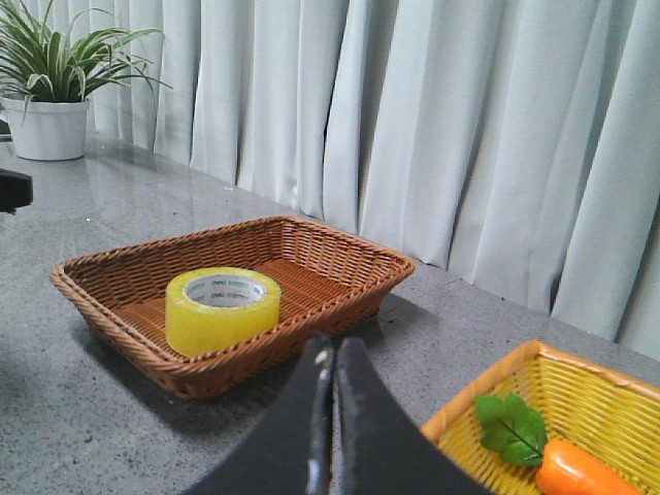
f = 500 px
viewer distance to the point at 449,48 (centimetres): 69
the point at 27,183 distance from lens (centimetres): 37
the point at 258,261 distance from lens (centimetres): 69
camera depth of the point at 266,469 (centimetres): 7
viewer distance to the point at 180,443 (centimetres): 39
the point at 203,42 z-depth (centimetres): 105
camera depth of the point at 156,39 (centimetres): 117
